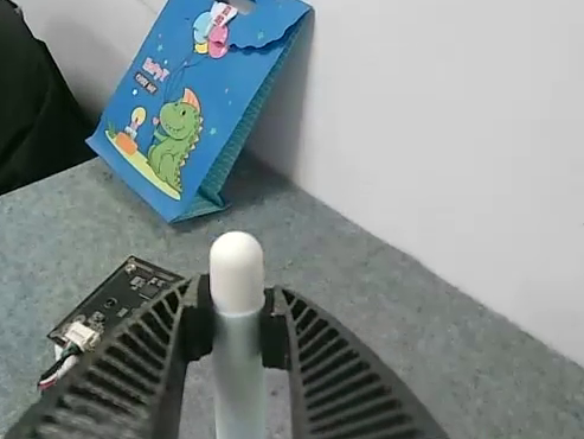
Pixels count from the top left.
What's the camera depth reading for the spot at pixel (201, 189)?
I'd say 0.595 m.
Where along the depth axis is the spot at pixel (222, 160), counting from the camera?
Close to 0.591 m.
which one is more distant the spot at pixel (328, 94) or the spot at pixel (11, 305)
Probably the spot at pixel (328, 94).
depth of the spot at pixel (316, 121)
Maybe 0.601 m.
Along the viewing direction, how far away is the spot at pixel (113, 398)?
I'd estimate 0.087 m.
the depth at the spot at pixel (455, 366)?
That's 0.473 m.
